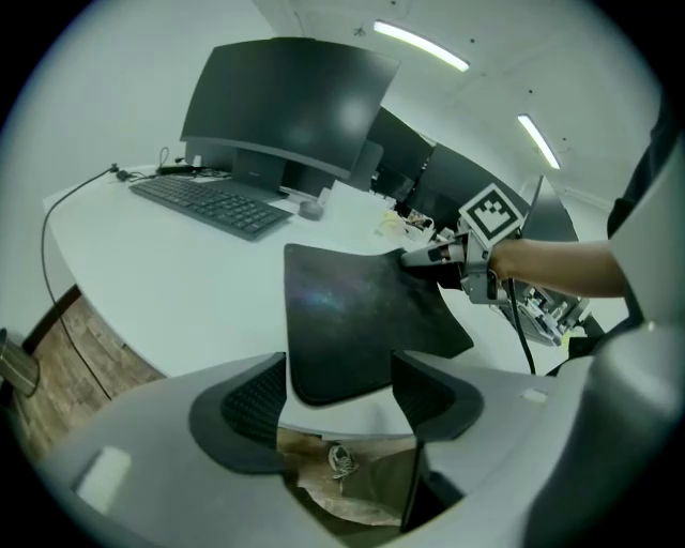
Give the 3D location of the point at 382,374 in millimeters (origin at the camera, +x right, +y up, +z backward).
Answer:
(34, -83, -117)

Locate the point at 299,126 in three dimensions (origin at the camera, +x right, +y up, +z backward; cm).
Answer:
(-9.1, 31.8, -27.3)

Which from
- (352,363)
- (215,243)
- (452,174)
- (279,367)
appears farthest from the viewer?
(452,174)

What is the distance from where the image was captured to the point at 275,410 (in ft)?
0.214

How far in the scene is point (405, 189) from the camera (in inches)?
31.44

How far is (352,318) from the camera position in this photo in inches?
6.20

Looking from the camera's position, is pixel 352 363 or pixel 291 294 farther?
pixel 291 294

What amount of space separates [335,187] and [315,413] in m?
0.395

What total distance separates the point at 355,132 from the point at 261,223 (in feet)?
0.888

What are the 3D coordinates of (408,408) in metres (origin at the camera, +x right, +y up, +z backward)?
(0.035, -0.070, -0.066)

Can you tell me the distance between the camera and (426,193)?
69.6cm

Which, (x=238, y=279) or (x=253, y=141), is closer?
(x=238, y=279)

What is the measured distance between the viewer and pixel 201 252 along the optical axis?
0.154 meters

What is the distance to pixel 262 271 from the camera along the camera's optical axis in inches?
6.69

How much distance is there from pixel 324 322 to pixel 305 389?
0.060 m

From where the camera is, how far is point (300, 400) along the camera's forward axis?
8.6 cm

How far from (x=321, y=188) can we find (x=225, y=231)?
0.400 m

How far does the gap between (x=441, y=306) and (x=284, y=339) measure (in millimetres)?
243

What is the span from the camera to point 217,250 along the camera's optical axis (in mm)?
166

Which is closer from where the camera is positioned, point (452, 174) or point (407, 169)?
point (452, 174)

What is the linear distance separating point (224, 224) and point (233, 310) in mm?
145

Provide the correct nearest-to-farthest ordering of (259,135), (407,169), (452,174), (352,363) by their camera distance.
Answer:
(352,363) < (259,135) < (452,174) < (407,169)

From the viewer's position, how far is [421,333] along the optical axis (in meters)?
0.173
